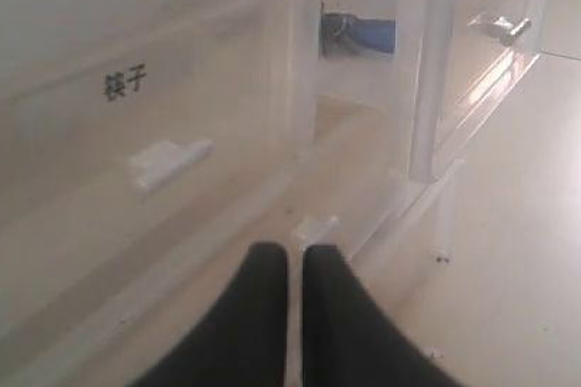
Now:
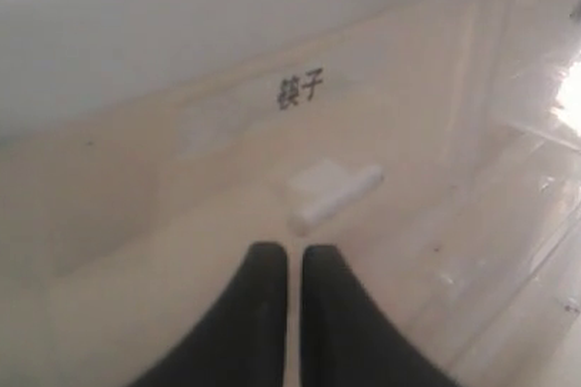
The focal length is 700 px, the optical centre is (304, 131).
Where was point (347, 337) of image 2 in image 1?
on the gripper
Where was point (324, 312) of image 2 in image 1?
on the gripper
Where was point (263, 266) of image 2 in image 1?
on the gripper
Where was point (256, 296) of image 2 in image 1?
on the gripper
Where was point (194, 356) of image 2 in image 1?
on the gripper
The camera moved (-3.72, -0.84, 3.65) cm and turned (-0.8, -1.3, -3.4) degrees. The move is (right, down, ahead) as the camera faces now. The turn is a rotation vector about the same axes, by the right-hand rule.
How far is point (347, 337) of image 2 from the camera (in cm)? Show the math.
Same point in image 1: it moves with the camera, so can't triangulate
Depth by eye ~ 8.2 cm
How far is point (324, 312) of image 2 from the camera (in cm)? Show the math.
Same point in image 1: it moves with the camera, so can't triangulate
Depth by eye ~ 8.9 cm
